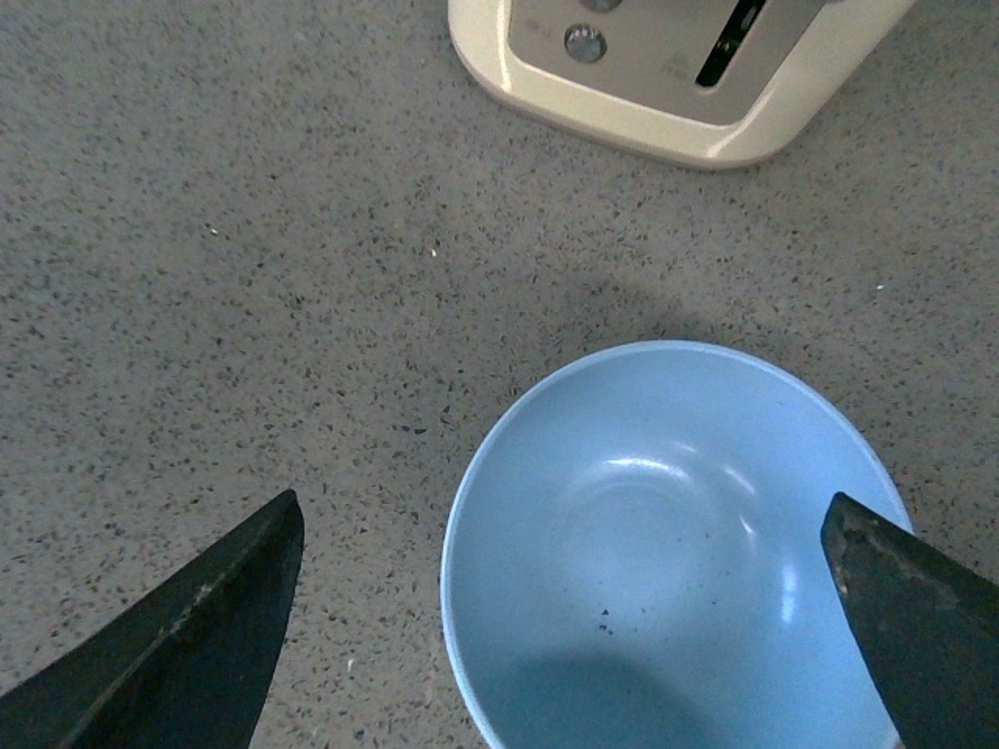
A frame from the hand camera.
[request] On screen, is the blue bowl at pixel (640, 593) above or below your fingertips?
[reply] Below
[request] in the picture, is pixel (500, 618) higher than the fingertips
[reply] No
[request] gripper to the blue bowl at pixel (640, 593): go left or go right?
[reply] right
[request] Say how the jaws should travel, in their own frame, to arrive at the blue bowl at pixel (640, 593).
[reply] Right: 41 mm, down: 104 mm, forward: 75 mm
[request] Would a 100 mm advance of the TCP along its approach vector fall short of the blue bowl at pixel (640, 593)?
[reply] No
